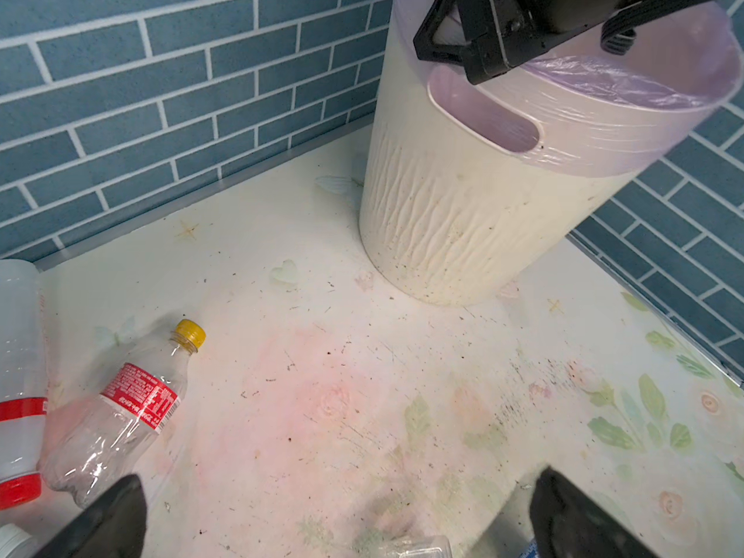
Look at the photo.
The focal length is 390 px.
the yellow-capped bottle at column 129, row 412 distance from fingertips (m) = 0.30
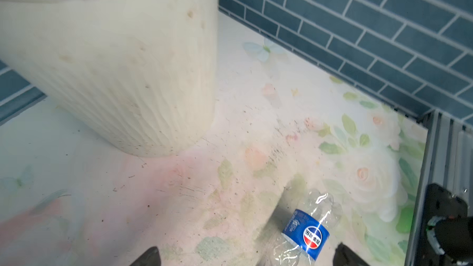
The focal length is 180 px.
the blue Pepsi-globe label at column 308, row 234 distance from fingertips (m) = 0.18
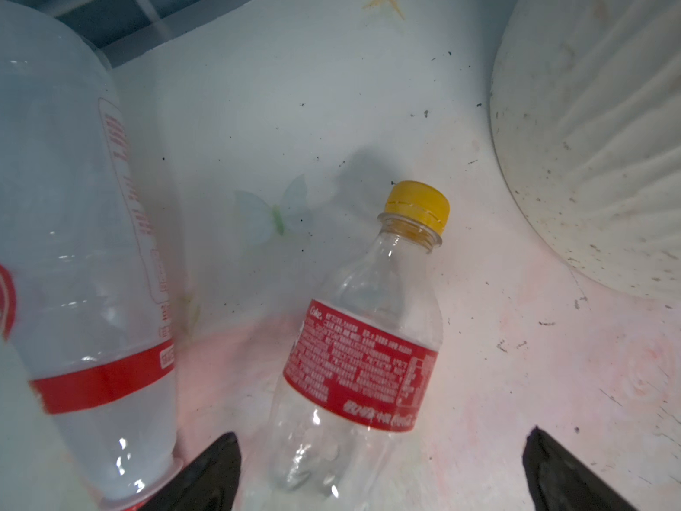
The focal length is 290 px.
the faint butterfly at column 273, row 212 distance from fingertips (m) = 0.12
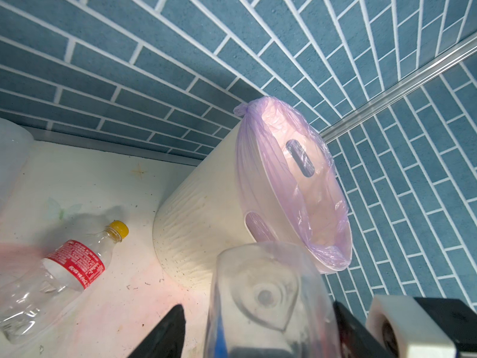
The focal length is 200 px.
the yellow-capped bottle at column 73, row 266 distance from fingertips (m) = 0.28
